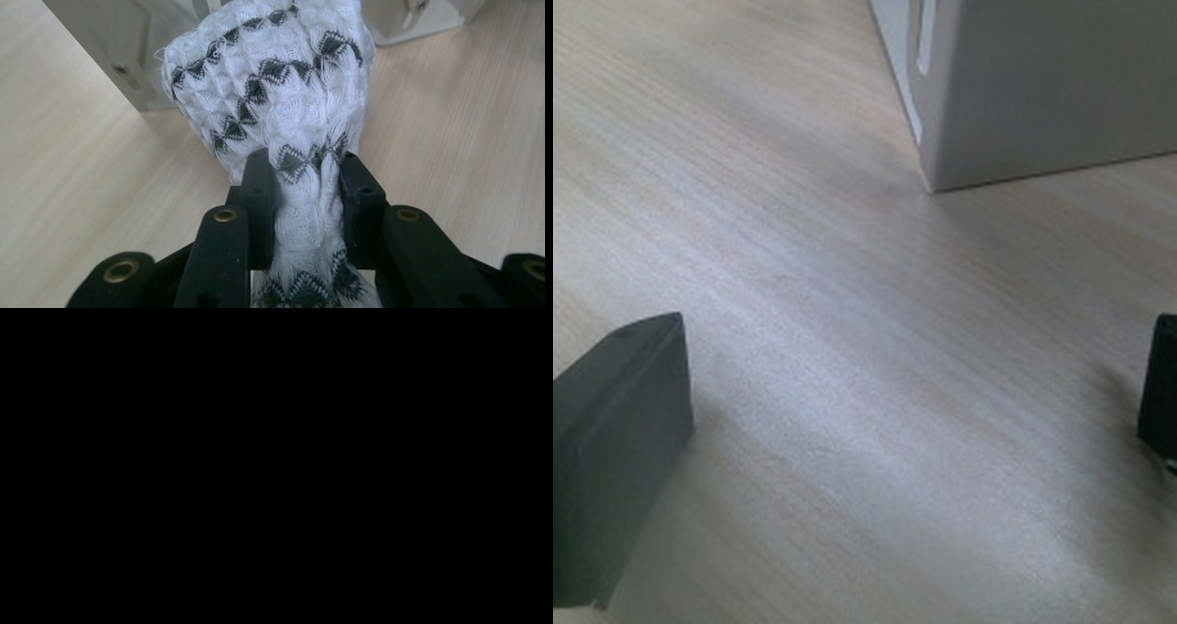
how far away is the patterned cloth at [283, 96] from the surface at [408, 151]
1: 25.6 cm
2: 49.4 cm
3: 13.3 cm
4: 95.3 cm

3: 13.3 cm

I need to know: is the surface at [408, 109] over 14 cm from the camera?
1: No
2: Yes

2: Yes

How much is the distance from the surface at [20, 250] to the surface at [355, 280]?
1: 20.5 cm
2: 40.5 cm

1: 20.5 cm

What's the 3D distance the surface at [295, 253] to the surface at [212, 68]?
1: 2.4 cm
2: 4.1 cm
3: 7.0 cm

3: 7.0 cm

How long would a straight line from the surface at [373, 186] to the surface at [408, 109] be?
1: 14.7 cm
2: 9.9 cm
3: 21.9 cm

1: 14.7 cm

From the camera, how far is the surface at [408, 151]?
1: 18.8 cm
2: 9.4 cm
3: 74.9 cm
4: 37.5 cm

1: 18.8 cm

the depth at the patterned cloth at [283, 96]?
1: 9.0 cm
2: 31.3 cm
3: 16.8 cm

1: 9.0 cm

